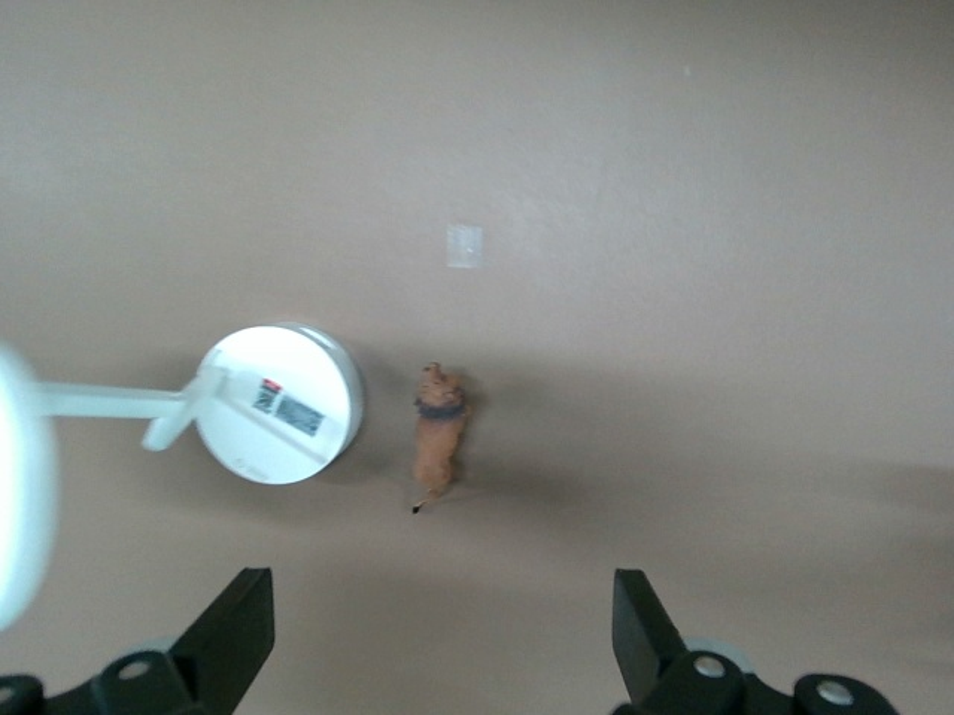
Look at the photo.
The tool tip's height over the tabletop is 276 millimeters.
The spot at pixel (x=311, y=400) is 35 millimeters above the tabletop.
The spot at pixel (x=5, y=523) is 260 millimeters above the tabletop.
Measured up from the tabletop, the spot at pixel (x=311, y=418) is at 26 millimeters.
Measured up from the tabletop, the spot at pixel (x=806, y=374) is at 0 millimeters.
